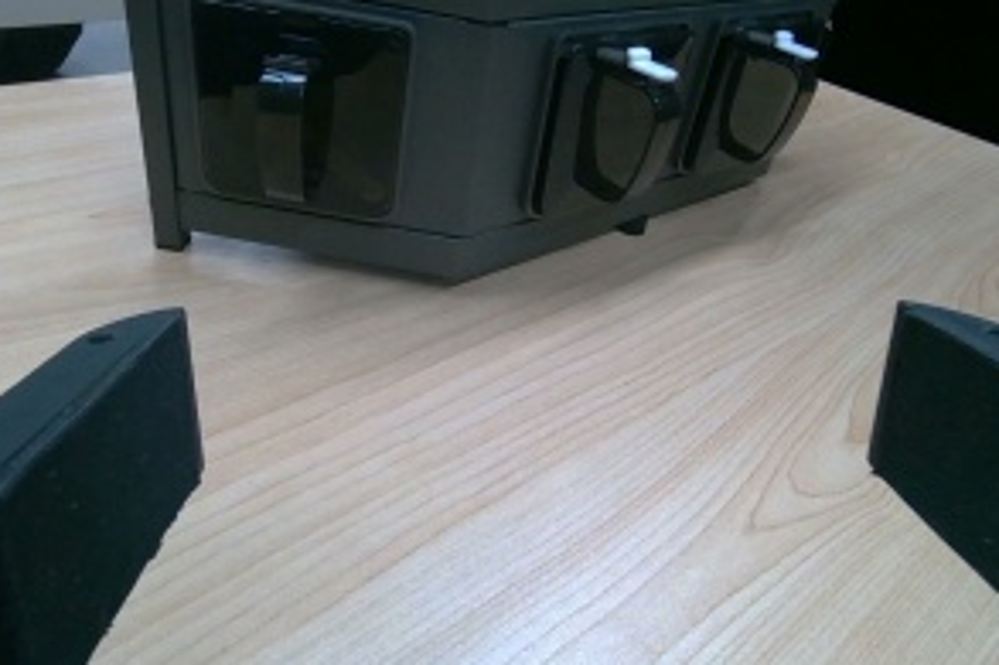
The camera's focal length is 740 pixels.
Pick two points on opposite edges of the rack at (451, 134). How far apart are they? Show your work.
Actual size ≈ 36.1 cm
Edge pixels: (138, 81), (816, 81)
Size in the image = 816 - 138 = 678 px
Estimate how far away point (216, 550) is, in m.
0.239
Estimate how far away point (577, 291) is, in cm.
39.7
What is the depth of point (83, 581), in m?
0.069
